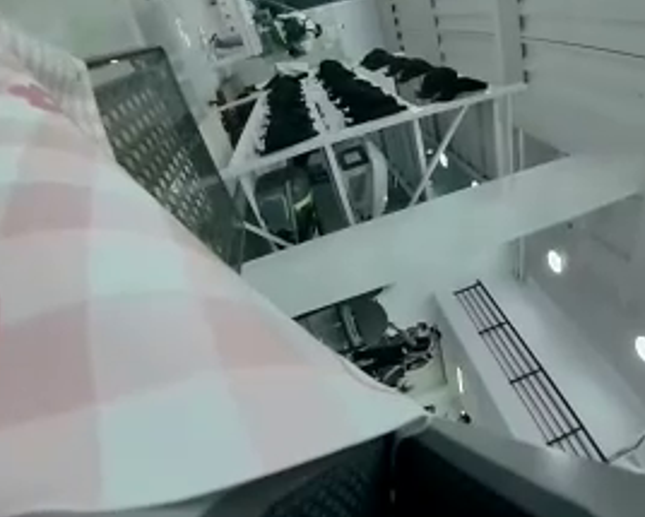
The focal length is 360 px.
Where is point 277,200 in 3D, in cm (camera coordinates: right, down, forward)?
(-20.7, -26.3, 167.6)

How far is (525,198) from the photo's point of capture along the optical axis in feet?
5.167

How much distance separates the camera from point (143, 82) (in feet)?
2.521

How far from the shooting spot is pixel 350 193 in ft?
5.344

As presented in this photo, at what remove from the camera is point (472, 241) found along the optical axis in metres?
1.523

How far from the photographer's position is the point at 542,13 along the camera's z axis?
7.127 feet

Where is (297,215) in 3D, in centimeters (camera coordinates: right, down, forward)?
(-12.0, -20.3, 171.9)

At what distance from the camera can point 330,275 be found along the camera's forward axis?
157.3 cm

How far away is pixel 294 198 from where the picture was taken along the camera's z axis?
1.684 meters

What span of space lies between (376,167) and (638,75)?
177.4 centimetres

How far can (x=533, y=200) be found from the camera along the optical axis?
1.559 meters

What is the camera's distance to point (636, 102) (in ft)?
5.438

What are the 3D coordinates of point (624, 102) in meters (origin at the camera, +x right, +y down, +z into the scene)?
(1.927, -1.028, 1.760)
